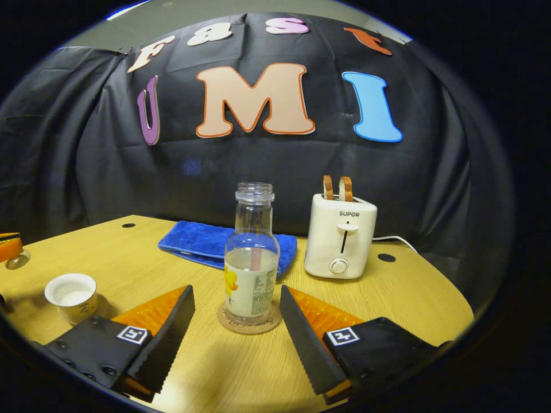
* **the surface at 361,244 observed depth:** 11.5 in
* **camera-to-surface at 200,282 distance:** 11.2 in
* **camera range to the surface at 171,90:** 18.6 in
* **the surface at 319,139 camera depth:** 18.5 in
